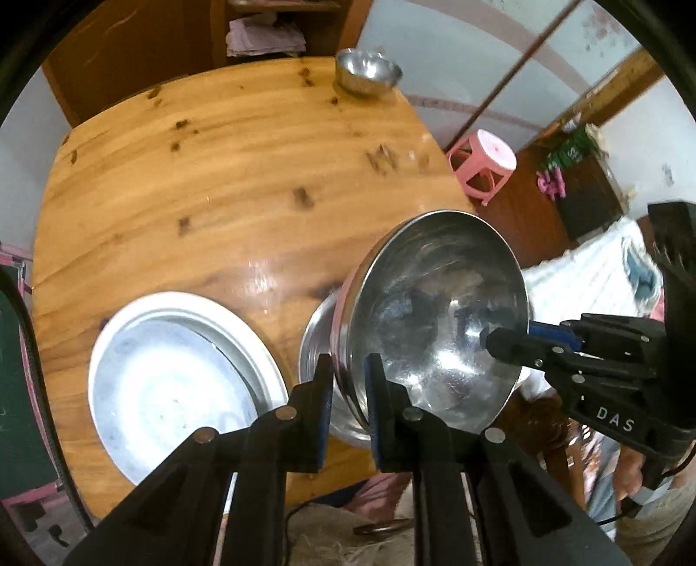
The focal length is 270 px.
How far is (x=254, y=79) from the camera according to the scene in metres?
0.318

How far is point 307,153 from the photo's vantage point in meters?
0.302

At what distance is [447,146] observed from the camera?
4.152 feet

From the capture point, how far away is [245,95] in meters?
0.306

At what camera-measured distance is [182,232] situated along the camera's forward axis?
0.246 meters

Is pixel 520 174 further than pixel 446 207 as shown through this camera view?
Yes

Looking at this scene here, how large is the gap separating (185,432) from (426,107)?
128.5cm

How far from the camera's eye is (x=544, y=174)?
149.4 centimetres

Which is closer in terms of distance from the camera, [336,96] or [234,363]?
[234,363]

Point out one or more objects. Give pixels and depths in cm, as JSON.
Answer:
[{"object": "small steel bowl", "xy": [368, 72], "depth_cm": 32.9}, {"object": "wooden table", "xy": [217, 174], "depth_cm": 26.9}]

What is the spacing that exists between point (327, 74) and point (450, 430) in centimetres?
51.9

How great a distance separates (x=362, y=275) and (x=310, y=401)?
0.183ft

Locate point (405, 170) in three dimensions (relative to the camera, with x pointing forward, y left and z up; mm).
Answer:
(331, -80, 170)

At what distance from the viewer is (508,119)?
3.481 feet

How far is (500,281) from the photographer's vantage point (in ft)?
0.484

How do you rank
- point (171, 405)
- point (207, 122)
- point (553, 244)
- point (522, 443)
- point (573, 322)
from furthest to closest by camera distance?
point (553, 244) → point (522, 443) → point (207, 122) → point (171, 405) → point (573, 322)

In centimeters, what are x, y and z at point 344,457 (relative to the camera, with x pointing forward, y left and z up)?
(23.7, 0.1, -16.5)

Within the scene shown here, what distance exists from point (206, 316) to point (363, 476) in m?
0.225
